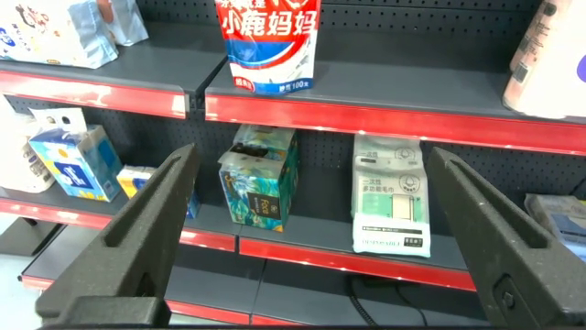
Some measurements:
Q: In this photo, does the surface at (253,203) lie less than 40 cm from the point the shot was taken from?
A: No
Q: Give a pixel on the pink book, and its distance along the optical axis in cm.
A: No pink book visible
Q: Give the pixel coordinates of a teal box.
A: (261,174)
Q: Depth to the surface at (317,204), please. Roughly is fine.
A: 80 cm
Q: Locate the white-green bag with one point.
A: (391,197)
